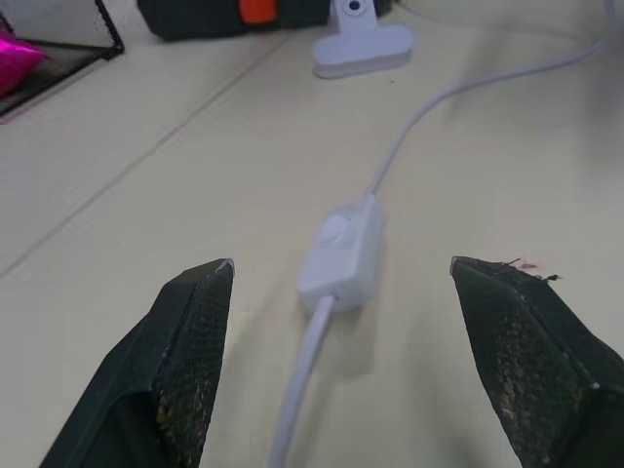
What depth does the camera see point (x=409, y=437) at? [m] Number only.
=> 0.12
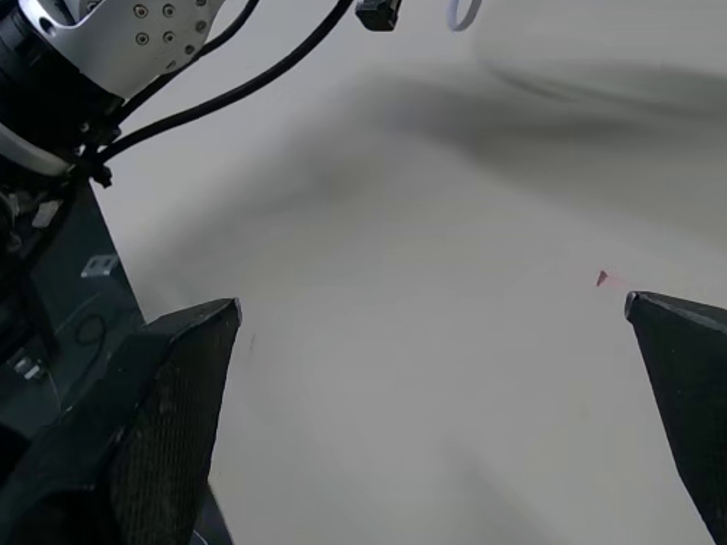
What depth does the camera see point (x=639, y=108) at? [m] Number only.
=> 0.25
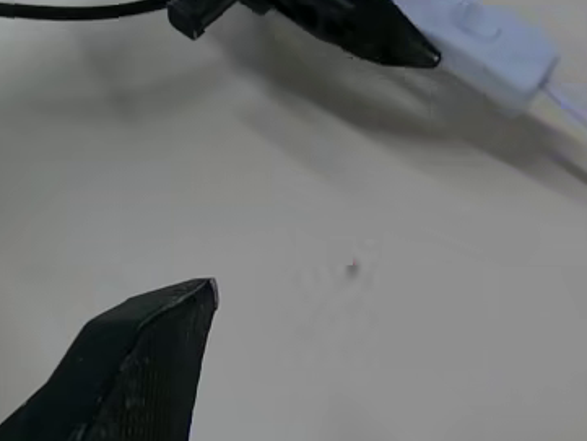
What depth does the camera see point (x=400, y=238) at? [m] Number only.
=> 0.23
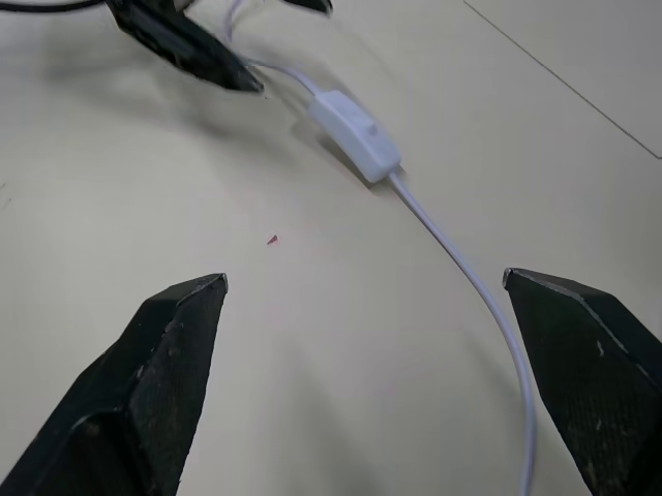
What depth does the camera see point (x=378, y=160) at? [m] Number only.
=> 0.22
